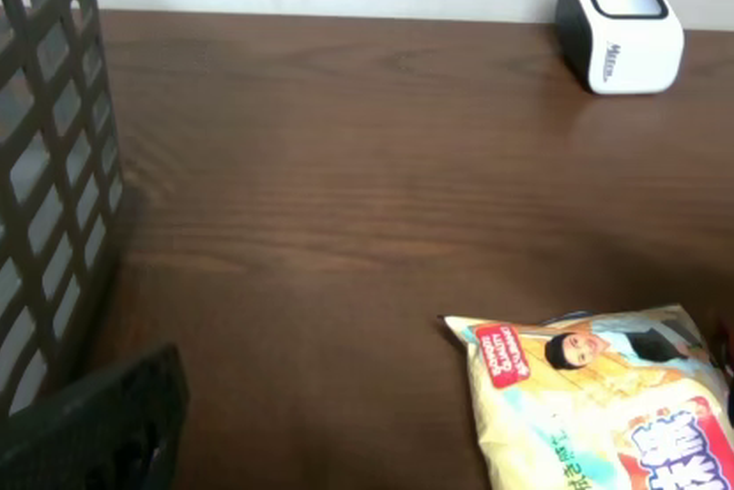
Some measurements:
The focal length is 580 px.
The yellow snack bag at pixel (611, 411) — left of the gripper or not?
No
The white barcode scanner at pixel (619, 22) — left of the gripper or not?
No
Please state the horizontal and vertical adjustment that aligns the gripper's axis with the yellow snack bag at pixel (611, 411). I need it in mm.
It's 69 mm right and 131 mm down in the gripper's frame.
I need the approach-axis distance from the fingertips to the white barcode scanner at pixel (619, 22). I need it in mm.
415 mm ahead.
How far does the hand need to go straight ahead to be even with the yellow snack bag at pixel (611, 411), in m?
0.108 m or so.
